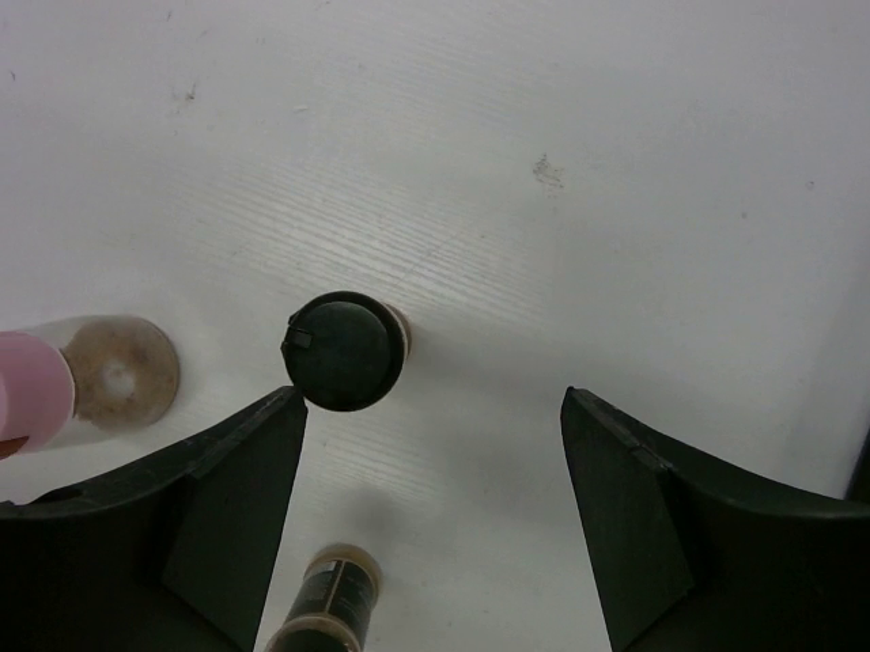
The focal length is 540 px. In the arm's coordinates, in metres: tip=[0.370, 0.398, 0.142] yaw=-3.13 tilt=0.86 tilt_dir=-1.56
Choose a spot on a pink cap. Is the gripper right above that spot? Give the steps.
Pink cap: pixel (27, 394)
Going straight down, the gripper lands at: (433, 364)
Gap right in the image ≈ -0.142 m
Gap up in the image ≈ -0.002 m
Image right, in the arm's axes = (cos(yaw), sin(yaw)) = (cos(-3.13), sin(-3.13)) = (-1.000, -0.012)
Image up, in the arm's axes = (-sin(yaw), cos(yaw)) = (0.012, -1.000)
Move = gap right · image right + gap up · image up = -0.142 · (-1.000, -0.012) + (-0.002) · (0.012, -1.000) = (0.142, 0.004) m
Goal = tip + move = (0.370, 0.398) + (0.142, 0.004) = (0.512, 0.402) m
Length of the move = √(0.142² + 0.004²) = 0.142 m
Lined up (within 0.02 m)? 0.142 ≥ 0.02, so no
